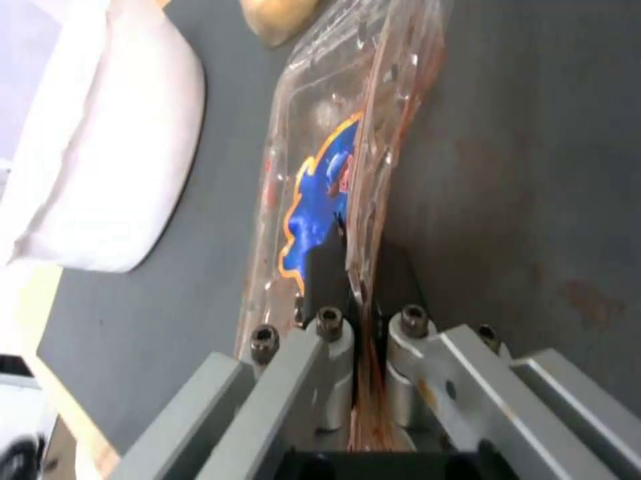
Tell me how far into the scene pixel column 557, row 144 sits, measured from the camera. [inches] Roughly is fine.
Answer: 5 inches, roughly.
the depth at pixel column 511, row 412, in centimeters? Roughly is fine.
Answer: Looks like 6 centimeters.
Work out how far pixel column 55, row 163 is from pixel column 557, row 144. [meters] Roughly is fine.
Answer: I'd say 0.27 meters.
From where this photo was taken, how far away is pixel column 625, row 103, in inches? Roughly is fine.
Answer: I'd say 4 inches.
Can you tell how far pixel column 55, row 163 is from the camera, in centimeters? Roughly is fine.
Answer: About 20 centimeters from the camera.
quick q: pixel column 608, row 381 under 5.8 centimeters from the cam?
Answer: No
